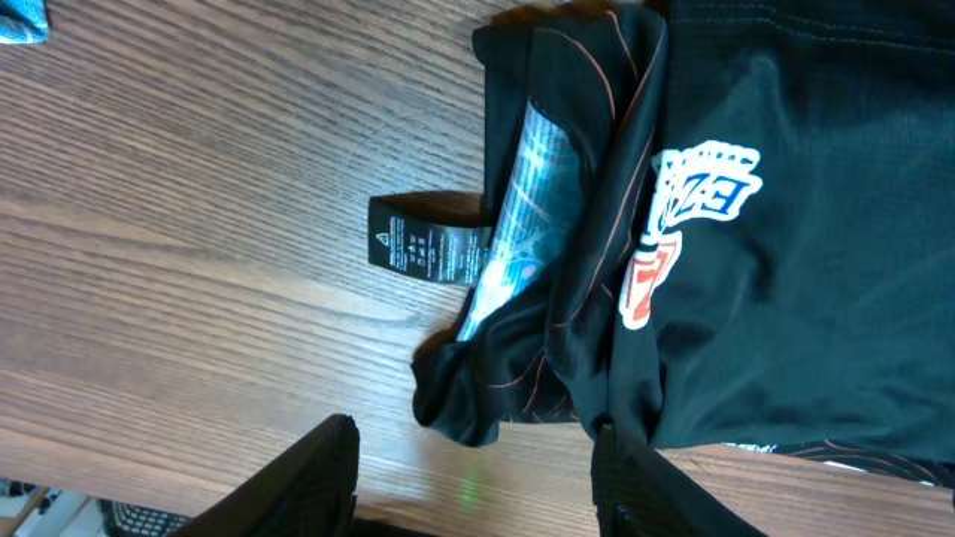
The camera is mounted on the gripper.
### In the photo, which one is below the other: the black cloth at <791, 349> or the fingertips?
In the photo, the fingertips are below the black cloth at <791, 349>.

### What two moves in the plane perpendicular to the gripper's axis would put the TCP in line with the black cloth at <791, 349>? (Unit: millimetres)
To line the gripper up with the black cloth at <791, 349> in its own frame, it should move 118 mm right and 34 mm down.

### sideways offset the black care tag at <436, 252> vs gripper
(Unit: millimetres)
For the black care tag at <436, 252>: 15 mm left.

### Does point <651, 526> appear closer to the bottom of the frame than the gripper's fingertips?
Yes.

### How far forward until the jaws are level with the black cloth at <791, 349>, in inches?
3.1 in.

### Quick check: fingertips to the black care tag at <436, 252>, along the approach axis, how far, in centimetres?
9.0 cm ahead.

